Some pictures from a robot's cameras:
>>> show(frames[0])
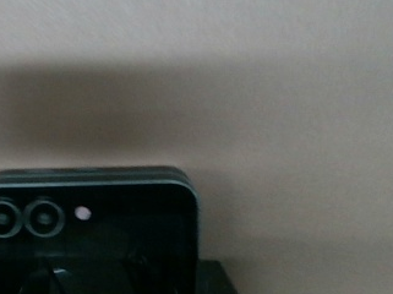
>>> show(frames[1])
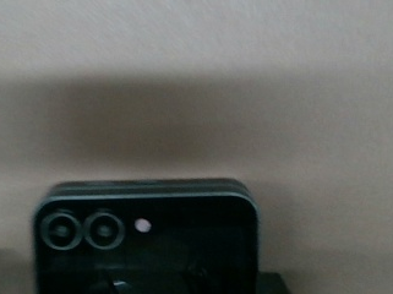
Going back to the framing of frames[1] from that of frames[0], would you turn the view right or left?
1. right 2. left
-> 2. left
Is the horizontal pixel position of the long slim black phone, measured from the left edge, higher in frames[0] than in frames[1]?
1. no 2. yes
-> 1. no
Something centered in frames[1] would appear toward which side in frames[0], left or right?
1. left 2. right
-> 1. left
